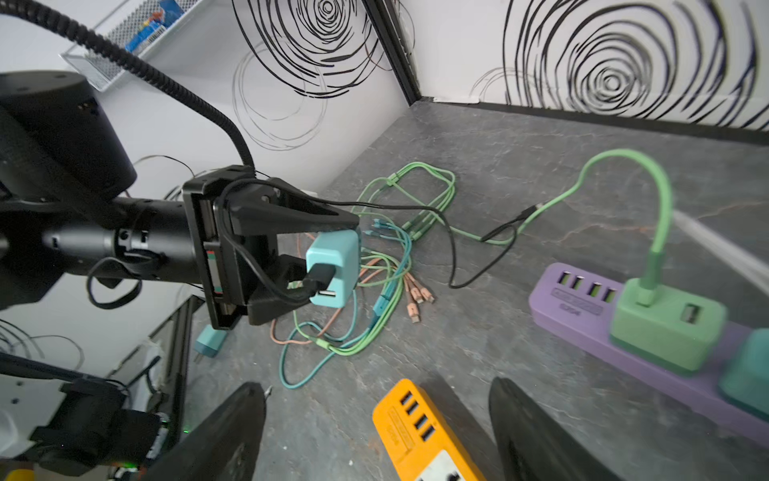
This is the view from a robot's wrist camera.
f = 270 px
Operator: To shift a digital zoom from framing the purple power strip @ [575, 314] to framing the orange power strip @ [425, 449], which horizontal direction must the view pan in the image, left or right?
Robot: Left
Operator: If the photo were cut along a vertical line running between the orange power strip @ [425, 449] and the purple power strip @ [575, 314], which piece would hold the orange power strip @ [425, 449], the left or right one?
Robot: Left
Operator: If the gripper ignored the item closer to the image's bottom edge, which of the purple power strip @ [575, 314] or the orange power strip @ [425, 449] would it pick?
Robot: The purple power strip
